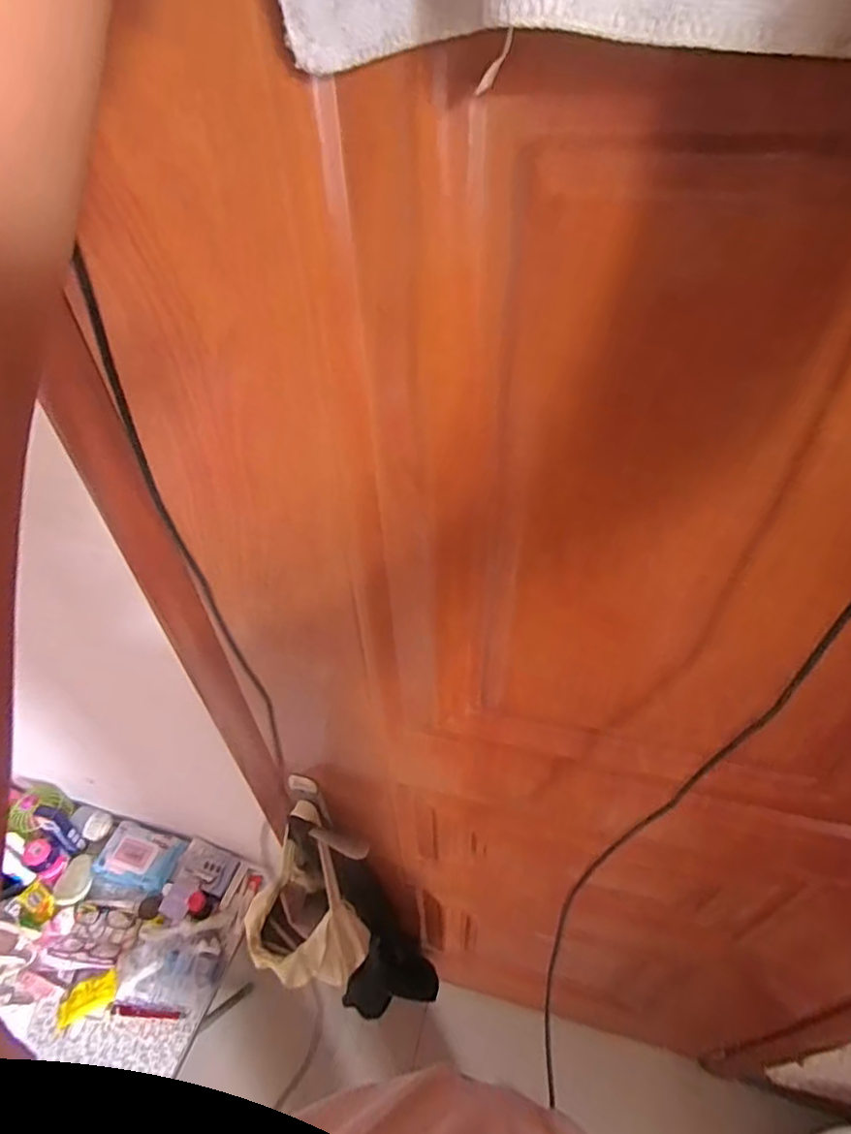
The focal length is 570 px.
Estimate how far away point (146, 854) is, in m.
1.180
